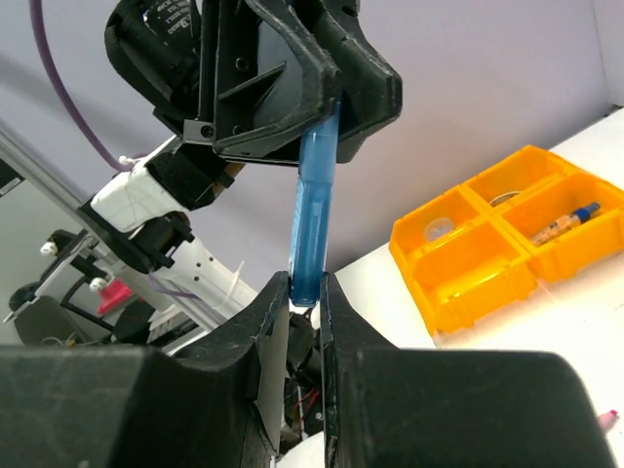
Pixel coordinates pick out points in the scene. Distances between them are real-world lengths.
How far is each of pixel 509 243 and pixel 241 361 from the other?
0.569 m

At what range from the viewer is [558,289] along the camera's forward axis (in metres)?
0.548

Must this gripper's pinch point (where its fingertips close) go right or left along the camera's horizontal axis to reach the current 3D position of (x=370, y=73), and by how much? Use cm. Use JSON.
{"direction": "right", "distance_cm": 2.1}

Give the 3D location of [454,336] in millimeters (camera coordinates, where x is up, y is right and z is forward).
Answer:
(-162, 206, 585)

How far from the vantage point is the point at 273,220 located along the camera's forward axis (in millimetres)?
836

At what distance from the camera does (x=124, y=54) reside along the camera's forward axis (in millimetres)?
240

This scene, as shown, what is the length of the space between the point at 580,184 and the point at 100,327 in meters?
1.922

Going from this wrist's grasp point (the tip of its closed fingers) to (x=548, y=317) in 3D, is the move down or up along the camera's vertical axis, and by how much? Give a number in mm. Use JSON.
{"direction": "down", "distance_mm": 100}

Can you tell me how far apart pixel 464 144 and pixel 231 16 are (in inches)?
28.55

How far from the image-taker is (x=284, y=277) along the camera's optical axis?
0.134m

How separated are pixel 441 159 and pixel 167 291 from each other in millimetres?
593

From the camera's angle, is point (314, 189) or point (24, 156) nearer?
point (314, 189)

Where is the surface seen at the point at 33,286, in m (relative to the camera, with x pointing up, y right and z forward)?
(-0.122, -0.634, 0.836)

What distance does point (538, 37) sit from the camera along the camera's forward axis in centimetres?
71.2

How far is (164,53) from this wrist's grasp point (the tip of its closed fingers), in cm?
17.8

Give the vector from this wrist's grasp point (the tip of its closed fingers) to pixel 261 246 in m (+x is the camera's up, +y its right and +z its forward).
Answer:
(-0.015, -0.126, 0.715)

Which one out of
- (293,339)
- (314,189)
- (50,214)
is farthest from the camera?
(50,214)

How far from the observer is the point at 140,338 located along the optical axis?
1.235 metres

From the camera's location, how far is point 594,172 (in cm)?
66.8

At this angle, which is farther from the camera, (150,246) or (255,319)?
(150,246)

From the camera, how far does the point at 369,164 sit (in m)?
0.796

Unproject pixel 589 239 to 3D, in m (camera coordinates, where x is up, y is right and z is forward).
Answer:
(-0.011, 0.366, 0.515)

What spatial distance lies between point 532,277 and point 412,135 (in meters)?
0.366

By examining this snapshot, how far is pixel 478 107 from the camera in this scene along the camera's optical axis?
0.764 metres

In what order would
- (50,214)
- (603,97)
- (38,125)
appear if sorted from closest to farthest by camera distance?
1. (38,125)
2. (603,97)
3. (50,214)

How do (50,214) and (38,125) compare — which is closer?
(38,125)

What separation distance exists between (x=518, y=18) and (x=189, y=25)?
2.255 feet
